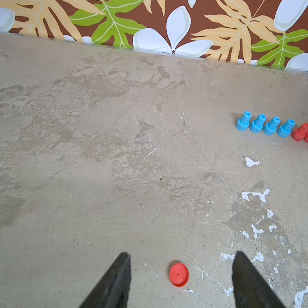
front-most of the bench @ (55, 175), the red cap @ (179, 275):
The red cap
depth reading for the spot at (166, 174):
349 mm
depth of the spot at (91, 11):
512 mm
